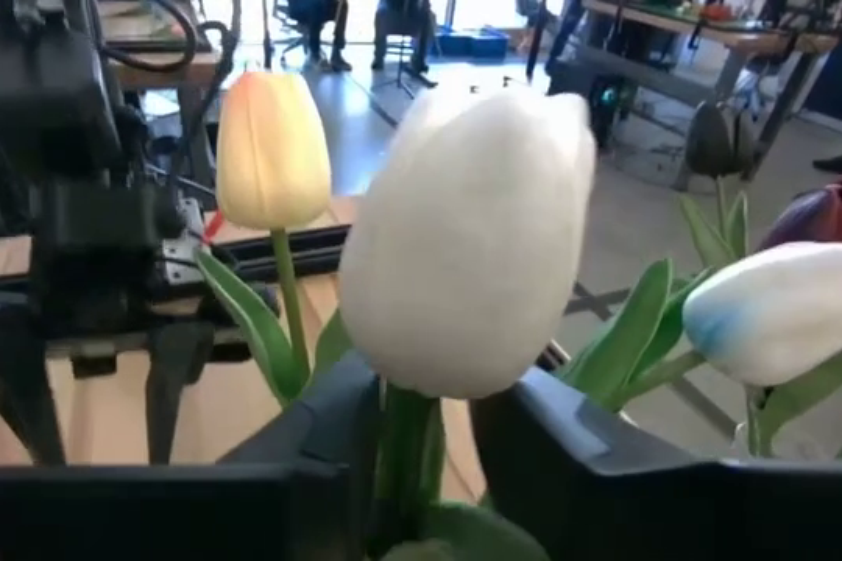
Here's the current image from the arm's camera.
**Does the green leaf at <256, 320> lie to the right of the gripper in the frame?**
No

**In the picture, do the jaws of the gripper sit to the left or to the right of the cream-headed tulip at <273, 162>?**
Right

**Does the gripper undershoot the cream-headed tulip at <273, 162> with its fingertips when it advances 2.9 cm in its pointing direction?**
Yes

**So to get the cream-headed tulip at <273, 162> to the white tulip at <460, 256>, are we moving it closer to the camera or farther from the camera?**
Closer

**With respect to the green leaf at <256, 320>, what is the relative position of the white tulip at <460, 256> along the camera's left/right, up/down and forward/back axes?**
Right by 5.6 cm / up by 1.8 cm / back by 11.2 cm

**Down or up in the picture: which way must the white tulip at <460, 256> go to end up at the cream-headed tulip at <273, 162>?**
Up

